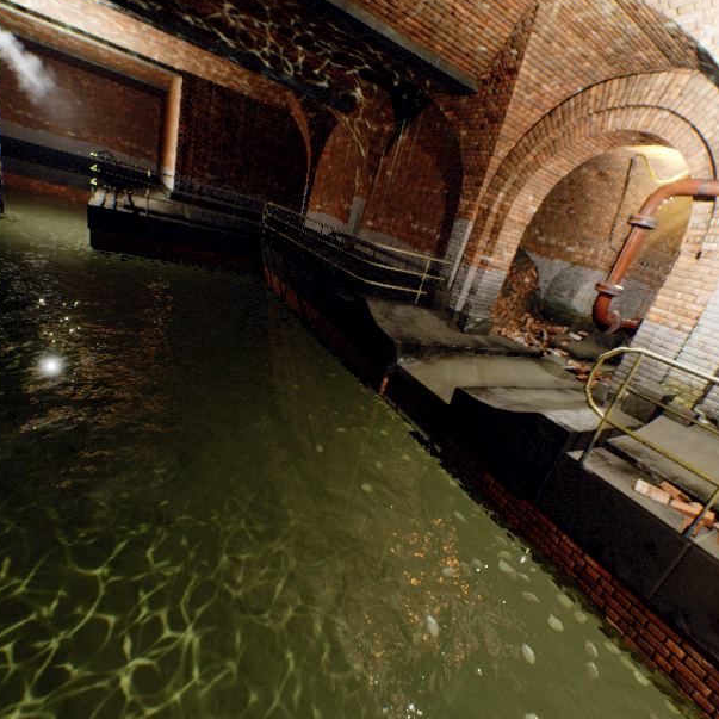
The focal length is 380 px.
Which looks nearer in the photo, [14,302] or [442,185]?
[442,185]

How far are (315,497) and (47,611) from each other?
16.2ft

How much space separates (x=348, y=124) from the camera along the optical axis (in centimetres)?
1159

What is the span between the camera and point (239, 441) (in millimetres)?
10781

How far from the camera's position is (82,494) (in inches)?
332

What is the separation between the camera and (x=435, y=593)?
5.72 meters

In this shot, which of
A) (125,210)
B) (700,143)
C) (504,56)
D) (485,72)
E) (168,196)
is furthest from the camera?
(168,196)

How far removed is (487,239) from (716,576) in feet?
21.8

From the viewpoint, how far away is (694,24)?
13.4 ft

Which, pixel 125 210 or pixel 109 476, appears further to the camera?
pixel 125 210

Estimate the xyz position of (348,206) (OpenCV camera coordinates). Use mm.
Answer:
(-355, -5198, 13142)

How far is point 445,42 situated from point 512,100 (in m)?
1.48

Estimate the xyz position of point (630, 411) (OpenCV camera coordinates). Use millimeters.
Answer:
(3651, 713, 5086)

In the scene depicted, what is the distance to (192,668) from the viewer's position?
19.3 ft

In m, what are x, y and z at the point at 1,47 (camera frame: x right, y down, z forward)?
(-15.66, -13.66, 17.16)

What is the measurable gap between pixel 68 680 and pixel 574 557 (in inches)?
280

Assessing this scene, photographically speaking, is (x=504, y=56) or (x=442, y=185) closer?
(x=504, y=56)

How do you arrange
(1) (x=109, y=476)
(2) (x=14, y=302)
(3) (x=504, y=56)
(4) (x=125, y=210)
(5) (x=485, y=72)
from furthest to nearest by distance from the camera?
(2) (x=14, y=302) → (4) (x=125, y=210) → (1) (x=109, y=476) → (5) (x=485, y=72) → (3) (x=504, y=56)

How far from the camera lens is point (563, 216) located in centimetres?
1174

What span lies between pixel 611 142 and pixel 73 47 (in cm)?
1854

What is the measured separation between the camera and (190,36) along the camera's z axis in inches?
340

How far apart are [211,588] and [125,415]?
6327mm

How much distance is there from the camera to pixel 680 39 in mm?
4526
